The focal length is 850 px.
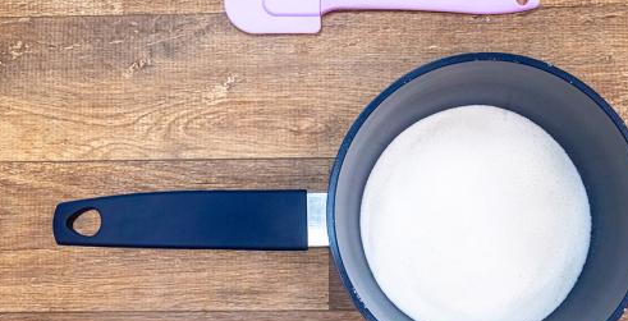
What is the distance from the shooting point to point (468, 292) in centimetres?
55

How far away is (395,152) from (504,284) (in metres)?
0.11

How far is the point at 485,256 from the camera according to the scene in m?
0.55

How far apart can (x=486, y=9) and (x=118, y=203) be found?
287mm

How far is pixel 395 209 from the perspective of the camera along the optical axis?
21.9 inches

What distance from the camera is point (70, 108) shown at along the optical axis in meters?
0.63

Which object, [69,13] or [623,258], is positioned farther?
[69,13]

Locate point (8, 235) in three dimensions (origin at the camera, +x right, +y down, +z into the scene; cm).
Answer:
(-22, 5, 63)

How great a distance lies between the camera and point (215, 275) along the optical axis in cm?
61

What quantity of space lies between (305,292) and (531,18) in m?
0.25

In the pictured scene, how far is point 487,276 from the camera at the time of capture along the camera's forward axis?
549 mm

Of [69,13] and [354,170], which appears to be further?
[69,13]

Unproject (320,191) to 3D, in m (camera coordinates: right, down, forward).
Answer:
(0.00, 0.02, 0.60)

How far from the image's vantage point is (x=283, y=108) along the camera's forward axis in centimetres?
61

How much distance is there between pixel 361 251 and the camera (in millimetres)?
554

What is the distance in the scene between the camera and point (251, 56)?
0.62 metres

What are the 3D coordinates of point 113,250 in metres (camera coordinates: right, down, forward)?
(-0.14, 0.06, 0.61)

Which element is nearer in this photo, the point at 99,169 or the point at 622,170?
the point at 622,170

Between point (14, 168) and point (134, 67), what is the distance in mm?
115

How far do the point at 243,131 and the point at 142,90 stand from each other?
81mm

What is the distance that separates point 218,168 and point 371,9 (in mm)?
160
